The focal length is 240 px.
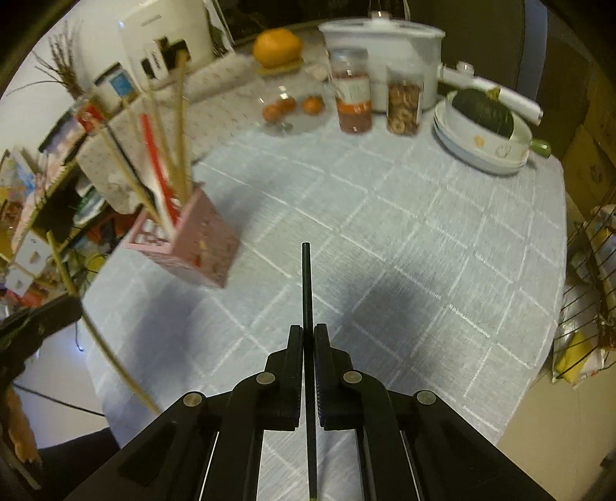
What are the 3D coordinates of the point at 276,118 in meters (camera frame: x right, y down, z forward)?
(-0.063, -0.290, 0.383)

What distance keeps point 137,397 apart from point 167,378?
69mm

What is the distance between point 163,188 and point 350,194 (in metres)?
0.216

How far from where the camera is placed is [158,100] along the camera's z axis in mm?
400

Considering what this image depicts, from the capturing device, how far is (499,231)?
8.75 inches

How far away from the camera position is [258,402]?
6.7 cm

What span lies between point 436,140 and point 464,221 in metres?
0.171

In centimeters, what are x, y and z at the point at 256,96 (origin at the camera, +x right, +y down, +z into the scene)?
(-9.4, -30.6, 32.6)

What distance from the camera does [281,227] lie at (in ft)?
0.921

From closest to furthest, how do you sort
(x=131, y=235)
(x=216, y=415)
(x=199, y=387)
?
1. (x=216, y=415)
2. (x=131, y=235)
3. (x=199, y=387)

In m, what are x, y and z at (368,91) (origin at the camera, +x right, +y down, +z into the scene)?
(0.088, -0.269, 0.272)

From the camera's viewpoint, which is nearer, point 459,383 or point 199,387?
point 459,383

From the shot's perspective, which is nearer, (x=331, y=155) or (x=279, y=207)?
(x=279, y=207)

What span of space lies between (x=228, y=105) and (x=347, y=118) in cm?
38.3

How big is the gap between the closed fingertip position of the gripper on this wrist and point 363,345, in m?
0.096

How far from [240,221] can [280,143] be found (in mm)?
171

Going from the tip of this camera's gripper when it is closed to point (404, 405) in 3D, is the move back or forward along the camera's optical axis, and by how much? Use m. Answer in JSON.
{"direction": "back", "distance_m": 0.062}

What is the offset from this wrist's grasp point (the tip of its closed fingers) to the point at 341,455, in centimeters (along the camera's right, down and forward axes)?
(2.7, 12.9, 3.4)

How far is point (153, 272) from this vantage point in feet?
0.963

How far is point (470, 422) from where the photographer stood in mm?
149

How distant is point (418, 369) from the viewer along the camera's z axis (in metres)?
0.186

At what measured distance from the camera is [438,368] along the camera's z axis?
0.596 ft

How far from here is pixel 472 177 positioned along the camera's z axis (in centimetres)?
26.3

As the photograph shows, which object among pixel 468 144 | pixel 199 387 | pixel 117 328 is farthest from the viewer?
pixel 117 328

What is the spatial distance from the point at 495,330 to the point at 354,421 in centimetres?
20.9

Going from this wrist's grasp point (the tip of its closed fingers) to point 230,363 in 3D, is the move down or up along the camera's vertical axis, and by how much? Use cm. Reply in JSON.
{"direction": "down", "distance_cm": 5.9}
